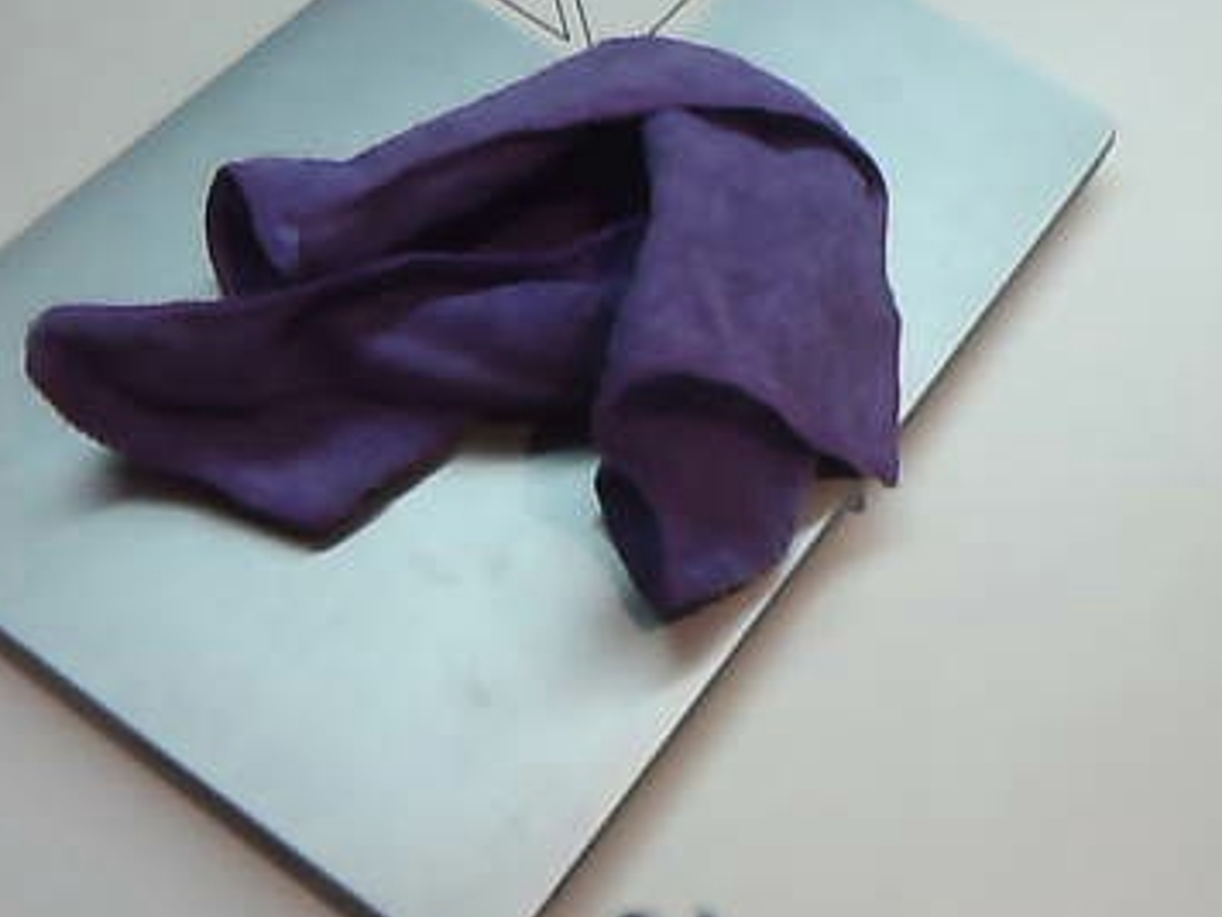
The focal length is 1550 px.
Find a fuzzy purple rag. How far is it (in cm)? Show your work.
Position in the image: (712, 204)
Opposite edges: (206, 223), (892, 378)
Size in pixels = sqrt((892 - 206)^2 + (378 - 223)^2) = 703 px
True size ≈ 18.5 cm
Depth = focal length * true size / size in pixels = 1550 * 18.5 / 703 = 40.8 cm
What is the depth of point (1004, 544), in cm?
44.7
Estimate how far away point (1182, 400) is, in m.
0.482
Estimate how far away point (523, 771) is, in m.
0.374
